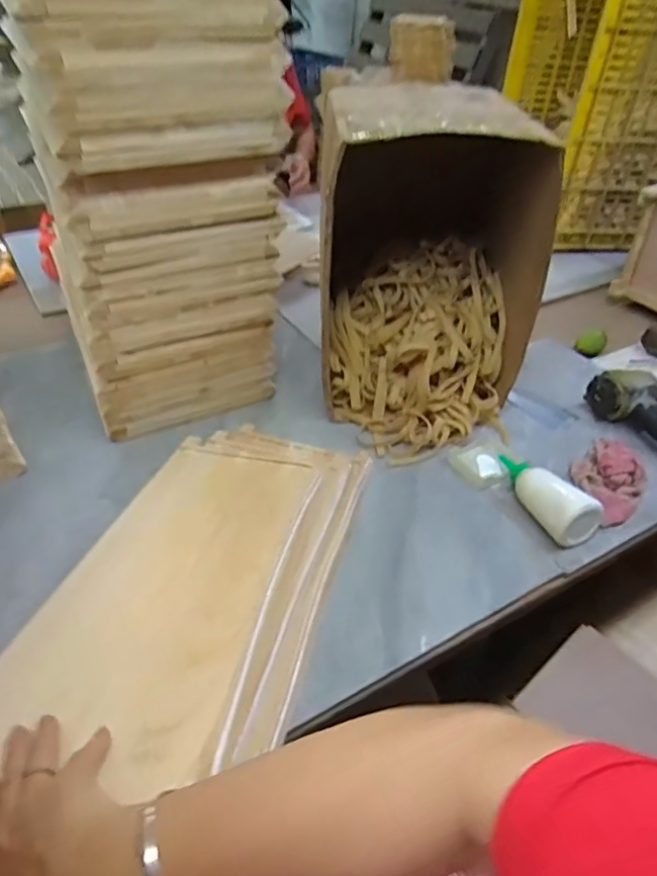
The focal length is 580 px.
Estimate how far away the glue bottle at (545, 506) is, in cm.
72.0
